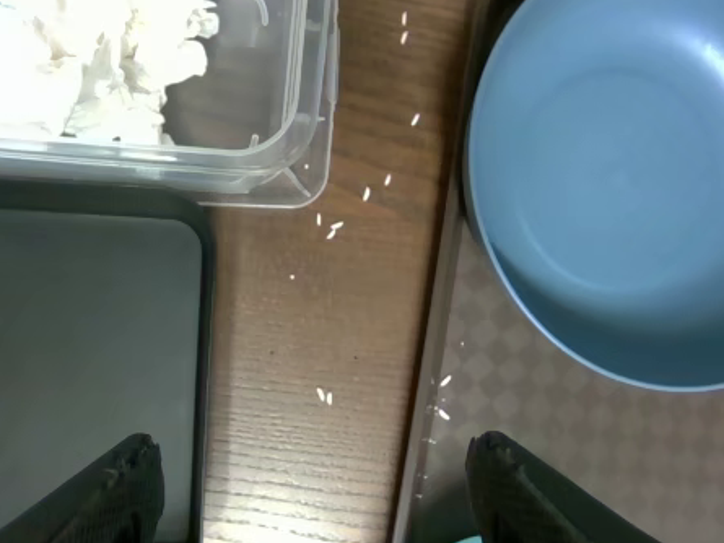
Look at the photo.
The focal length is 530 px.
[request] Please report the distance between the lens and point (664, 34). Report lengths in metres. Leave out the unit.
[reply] 0.284
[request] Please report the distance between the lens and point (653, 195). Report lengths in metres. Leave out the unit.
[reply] 0.292
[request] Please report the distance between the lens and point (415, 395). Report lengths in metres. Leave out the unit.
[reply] 0.269
